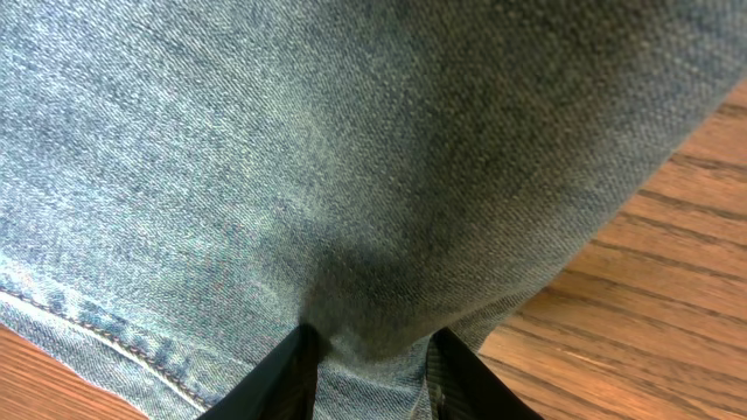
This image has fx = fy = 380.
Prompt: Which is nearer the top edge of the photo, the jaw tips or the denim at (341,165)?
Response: the denim at (341,165)

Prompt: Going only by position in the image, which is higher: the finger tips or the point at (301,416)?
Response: the finger tips

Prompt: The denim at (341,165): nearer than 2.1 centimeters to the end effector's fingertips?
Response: no

